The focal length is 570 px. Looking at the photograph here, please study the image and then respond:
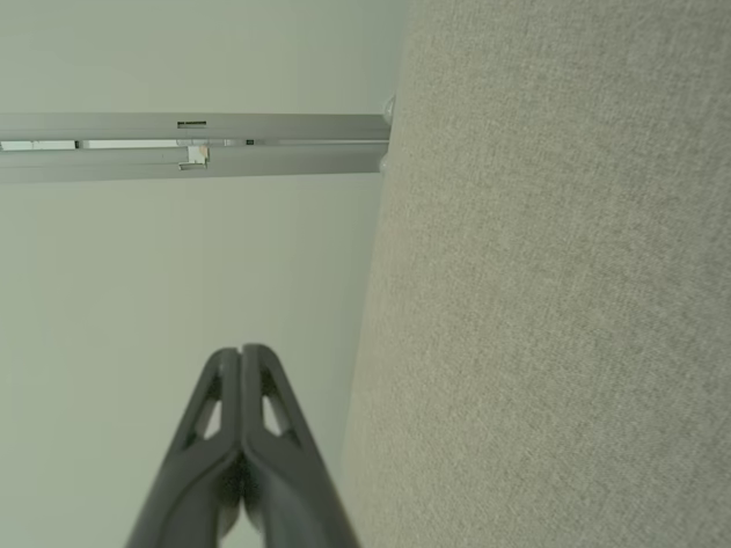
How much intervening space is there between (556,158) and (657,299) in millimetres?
75

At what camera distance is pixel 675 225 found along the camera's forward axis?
208 millimetres

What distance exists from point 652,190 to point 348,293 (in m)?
0.562

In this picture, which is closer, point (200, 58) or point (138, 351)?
point (200, 58)

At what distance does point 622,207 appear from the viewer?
227mm

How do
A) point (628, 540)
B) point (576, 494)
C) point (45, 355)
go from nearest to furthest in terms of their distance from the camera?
point (628, 540) → point (576, 494) → point (45, 355)

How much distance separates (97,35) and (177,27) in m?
0.086

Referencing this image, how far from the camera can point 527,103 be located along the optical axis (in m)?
0.279

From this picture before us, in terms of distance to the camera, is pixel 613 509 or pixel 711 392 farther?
pixel 613 509

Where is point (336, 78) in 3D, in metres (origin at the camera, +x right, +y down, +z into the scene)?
(-0.035, -0.220, 0.672)

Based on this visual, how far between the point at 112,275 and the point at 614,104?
0.577 meters

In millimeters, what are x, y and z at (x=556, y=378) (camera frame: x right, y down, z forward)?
(76, 43, 255)

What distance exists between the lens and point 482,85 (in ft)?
1.035

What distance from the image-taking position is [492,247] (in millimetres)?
302

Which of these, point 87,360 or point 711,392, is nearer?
point 711,392

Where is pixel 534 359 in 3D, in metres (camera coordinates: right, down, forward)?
(0.071, 0.038, 0.270)

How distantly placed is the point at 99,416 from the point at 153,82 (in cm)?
44.4

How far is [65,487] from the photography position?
747mm

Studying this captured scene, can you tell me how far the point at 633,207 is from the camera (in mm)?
223

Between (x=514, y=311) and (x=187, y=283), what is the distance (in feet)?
1.618

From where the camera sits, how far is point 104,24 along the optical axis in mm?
576

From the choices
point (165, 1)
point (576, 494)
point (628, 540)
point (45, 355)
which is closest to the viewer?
point (628, 540)

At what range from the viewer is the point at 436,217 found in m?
0.358
